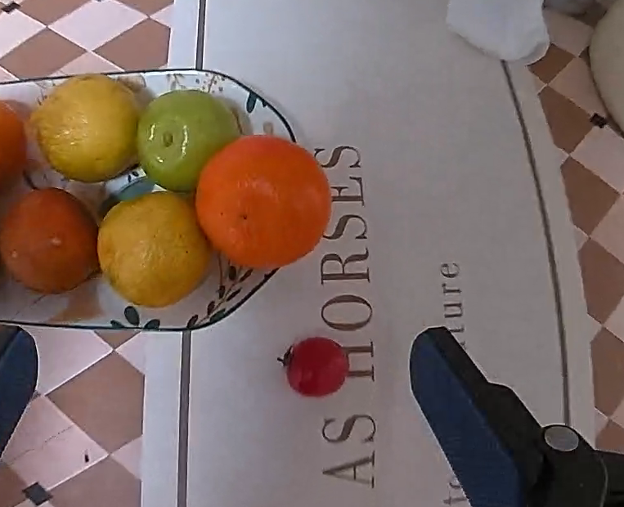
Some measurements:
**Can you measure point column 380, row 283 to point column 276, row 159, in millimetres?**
about 108 millimetres

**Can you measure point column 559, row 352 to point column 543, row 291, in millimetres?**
about 40 millimetres

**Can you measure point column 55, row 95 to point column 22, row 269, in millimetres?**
about 94 millimetres

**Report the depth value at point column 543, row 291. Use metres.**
about 0.296 metres

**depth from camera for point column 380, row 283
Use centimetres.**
about 28.9 centimetres

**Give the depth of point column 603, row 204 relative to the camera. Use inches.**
about 12.5 inches

